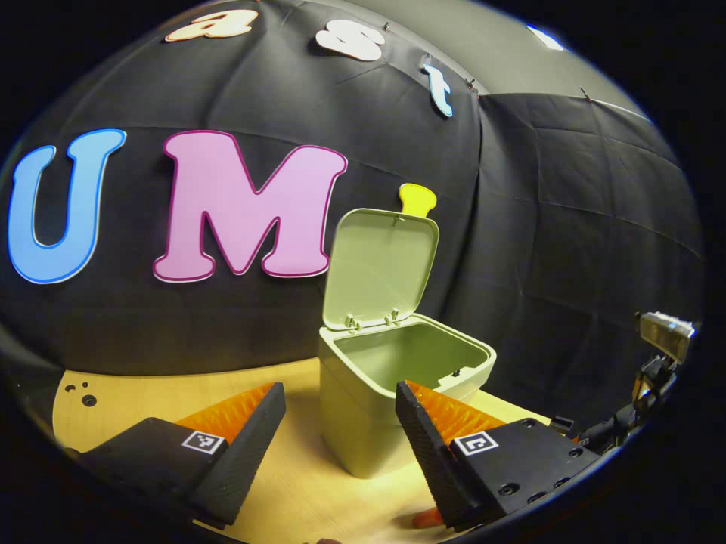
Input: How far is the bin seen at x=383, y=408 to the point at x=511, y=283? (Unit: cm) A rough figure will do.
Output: Around 81 centimeters, point to point.
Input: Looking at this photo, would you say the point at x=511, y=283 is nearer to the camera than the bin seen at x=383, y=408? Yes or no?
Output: no
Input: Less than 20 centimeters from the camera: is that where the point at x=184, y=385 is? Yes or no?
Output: no
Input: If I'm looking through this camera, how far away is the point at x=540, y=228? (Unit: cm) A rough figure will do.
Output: Somewhere near 71 centimeters.
